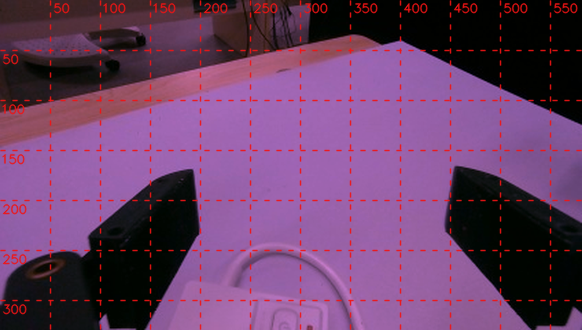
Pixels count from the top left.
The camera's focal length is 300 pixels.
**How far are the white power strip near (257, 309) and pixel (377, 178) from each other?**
17.2 cm.

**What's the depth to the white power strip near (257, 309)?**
16.7 cm.

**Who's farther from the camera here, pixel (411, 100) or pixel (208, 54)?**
Pixel (208, 54).

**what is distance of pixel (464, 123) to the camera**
37.3 cm.

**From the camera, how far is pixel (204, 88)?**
40.3 cm.

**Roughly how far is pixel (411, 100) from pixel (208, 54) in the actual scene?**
158.4 cm.

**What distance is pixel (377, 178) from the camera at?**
28.7 cm.

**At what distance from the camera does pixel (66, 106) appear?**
34.7 cm.

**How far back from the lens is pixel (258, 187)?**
26.3 cm.

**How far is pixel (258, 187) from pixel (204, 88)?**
20.7 cm.

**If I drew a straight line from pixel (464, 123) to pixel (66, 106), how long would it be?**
48.3 cm.

